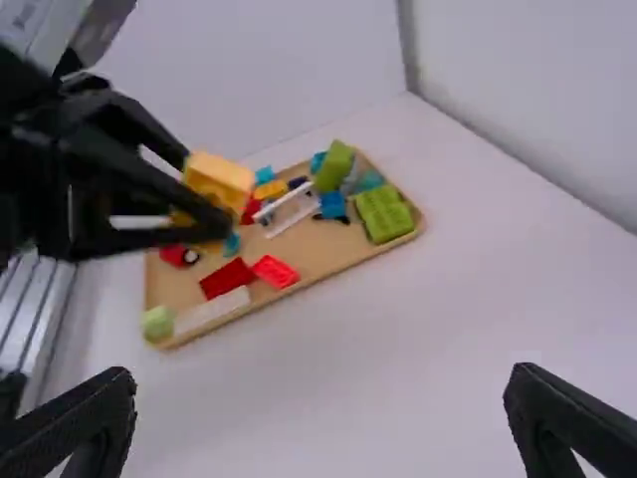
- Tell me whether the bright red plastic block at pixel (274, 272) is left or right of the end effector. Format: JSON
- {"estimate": "left"}
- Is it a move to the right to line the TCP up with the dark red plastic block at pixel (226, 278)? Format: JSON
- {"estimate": false}
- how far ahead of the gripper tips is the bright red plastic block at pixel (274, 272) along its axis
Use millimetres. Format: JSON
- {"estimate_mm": 356}
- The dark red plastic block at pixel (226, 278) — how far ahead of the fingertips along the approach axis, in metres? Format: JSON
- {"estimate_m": 0.352}
